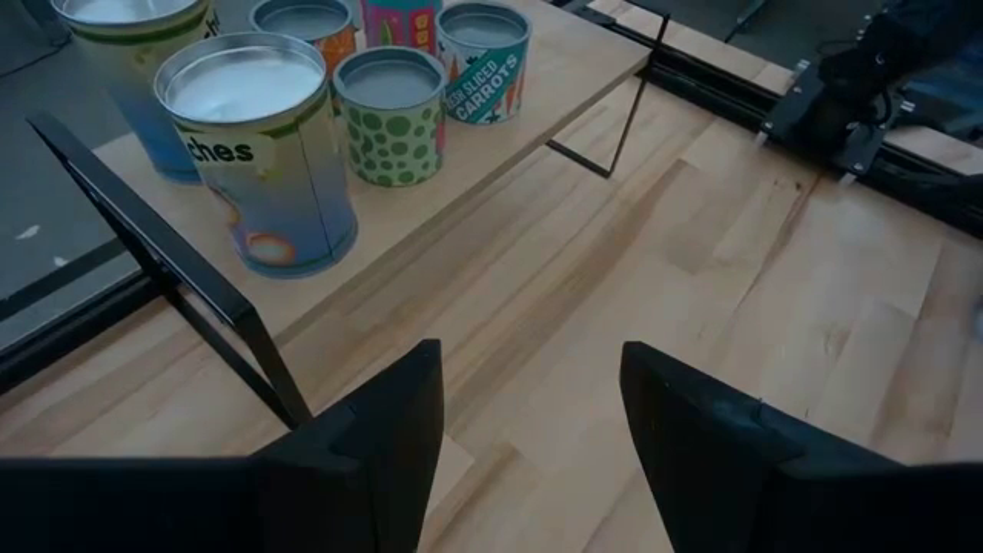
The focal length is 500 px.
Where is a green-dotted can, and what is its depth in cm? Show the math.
Location: (390, 79)
Endpoints: (384, 47), (410, 185)
Size in pixels = sqrt((410 - 384)^2 + (185 - 47)^2) = 140 px
Physical size: about 8.1 cm
Depth = focal length * physical size / size in pixels = 500 * 8.1 / 140 = 28.9 cm
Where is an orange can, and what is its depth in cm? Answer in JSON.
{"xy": [315, 22], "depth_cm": 32.0}
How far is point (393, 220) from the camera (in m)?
0.294
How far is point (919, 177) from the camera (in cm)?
56.1
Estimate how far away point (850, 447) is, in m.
0.062
